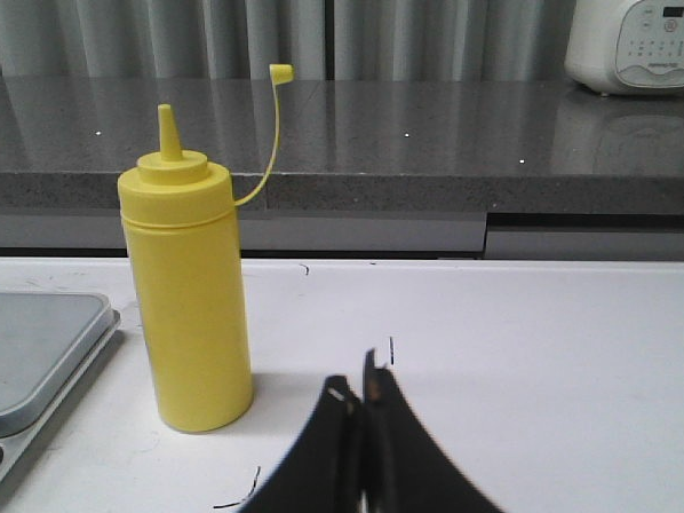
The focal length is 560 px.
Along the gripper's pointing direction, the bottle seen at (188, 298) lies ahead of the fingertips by 19 centimetres.
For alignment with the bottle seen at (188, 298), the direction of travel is left.
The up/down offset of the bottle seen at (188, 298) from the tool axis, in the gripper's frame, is 6 centimetres down.
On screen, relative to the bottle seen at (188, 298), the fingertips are lower.
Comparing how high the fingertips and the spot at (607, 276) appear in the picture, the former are lower.
